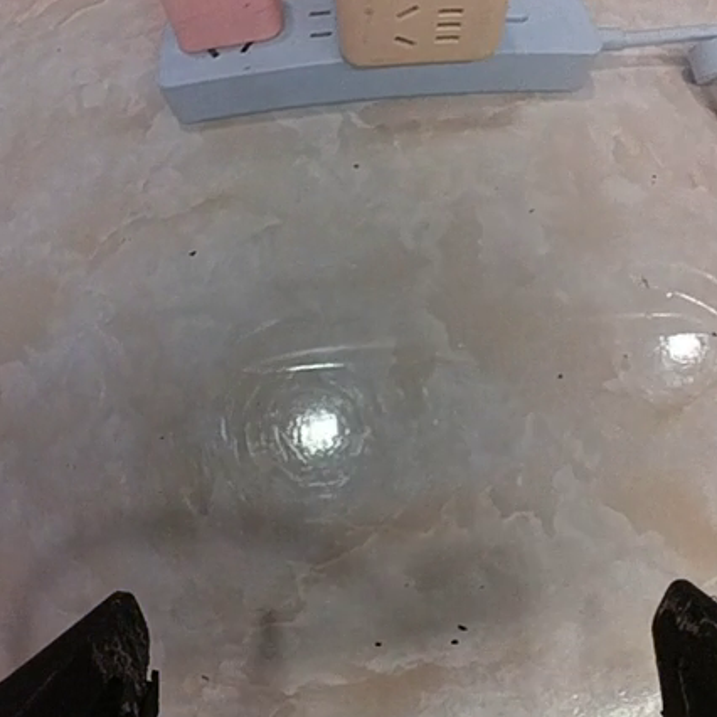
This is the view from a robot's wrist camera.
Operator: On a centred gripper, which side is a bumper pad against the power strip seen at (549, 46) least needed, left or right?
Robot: left
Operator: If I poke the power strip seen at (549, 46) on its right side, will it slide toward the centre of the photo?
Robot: yes
